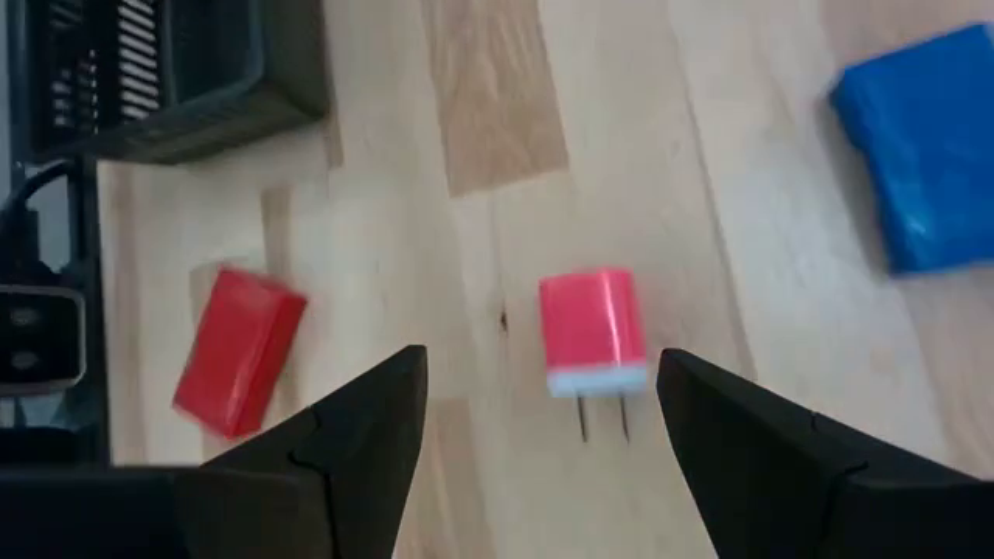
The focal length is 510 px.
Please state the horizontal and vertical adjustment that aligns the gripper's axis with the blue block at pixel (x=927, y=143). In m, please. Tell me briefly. You'd go 0.104 meters to the right and 0.044 meters up.
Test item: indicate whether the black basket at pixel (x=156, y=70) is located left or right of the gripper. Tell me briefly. Should be left.
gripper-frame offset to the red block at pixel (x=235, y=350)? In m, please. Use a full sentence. It's 0.113 meters to the left, 0.037 meters down and 0.078 meters forward in the gripper's frame.
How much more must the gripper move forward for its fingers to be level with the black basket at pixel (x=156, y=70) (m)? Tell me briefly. 0.159 meters forward.
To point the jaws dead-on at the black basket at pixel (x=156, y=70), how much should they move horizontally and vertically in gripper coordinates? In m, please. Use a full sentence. The gripper should go 0.172 meters to the left and 0.067 meters up.
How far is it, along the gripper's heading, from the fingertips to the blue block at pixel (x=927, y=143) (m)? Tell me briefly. Estimated 0.042 meters.
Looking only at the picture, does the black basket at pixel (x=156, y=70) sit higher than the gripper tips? Yes.
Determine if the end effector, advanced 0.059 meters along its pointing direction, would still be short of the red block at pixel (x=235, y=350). yes
